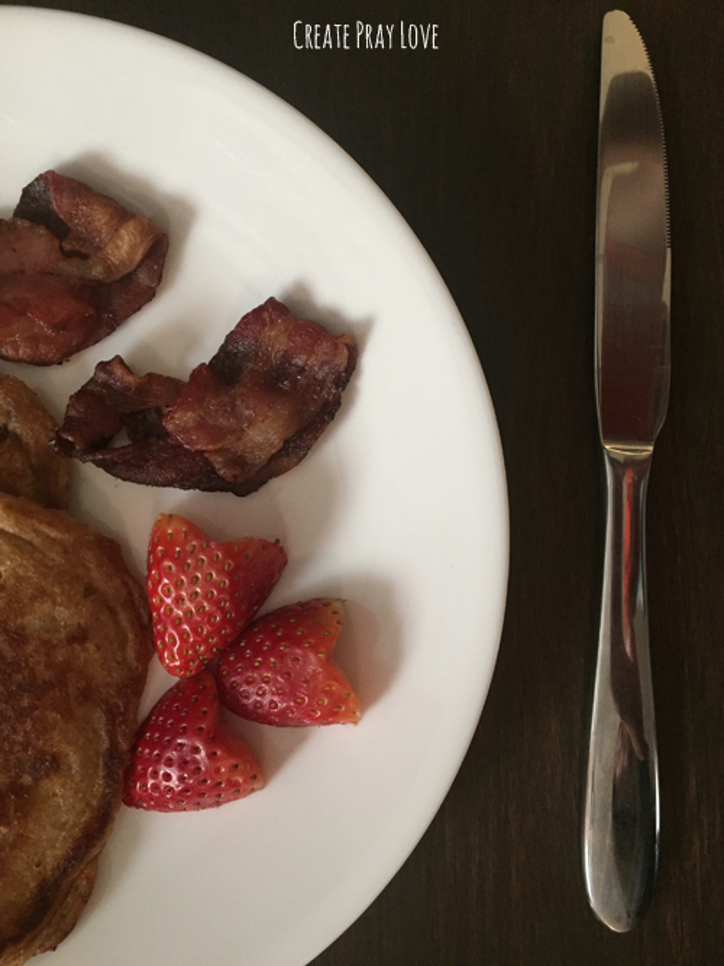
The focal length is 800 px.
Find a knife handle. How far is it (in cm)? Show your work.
Pixel: (623, 716)
Edge pixels: (619, 929), (627, 455)
Span in pixels = √((627 − 619)² + (929 − 455)²) = 474 px
Physical span ≈ 12.0 cm
Distance = focal length × physical span ÷ span in pixels = 800 × 12.0 ÷ 474 = 20.3 cm
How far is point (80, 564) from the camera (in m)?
0.196
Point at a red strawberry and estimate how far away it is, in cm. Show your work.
Pixel: (204, 590)
Edge pixels: (167, 669), (230, 540)
Span in pixels = √((230 − 167)² + (669 − 540)²) = 144 px
Physical span ≈ 3.5 cm
Distance = focal length × physical span ÷ span in pixels = 800 × 3.5 ÷ 144 = 19.4 cm
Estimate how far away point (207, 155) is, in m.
0.199
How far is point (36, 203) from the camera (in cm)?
20.4
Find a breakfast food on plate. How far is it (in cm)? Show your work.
Pixel: (217, 409)
Edge pixels: (58, 449), (354, 368)
Span in pixels = √((354 − 58)² + (449 − 368)²) = 307 px
Physical span ≈ 7.6 cm
Distance = focal length × physical span ÷ span in pixels = 800 × 7.6 ÷ 307 = 19.8 cm
